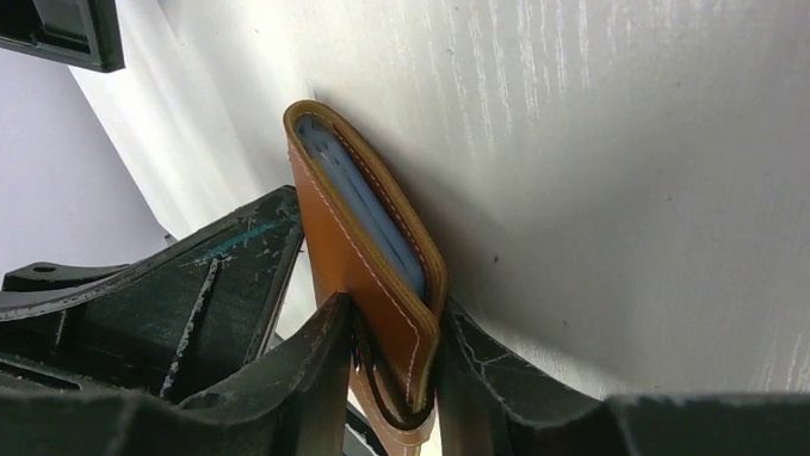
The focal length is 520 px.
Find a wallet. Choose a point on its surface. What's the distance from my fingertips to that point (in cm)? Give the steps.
Where the fingertips would meet: at (391, 301), depth ≈ 15.0 cm
Wallet: at (372, 252), depth ≈ 12.8 cm
Ahead = object depth − fingertip depth = 12.8 − 15.0 = -2.2 cm
Right of the fingertips ≈ -0.4 cm
Down from the fingertips ≈ -1.4 cm
Straight-line distance = √(ahead² + right² + down²) = √((-2.2)² + (-0.4)² + (-1.4)²) = 2.6 cm
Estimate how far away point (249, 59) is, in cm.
16.9
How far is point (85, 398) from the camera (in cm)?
3.4
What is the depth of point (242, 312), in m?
0.175
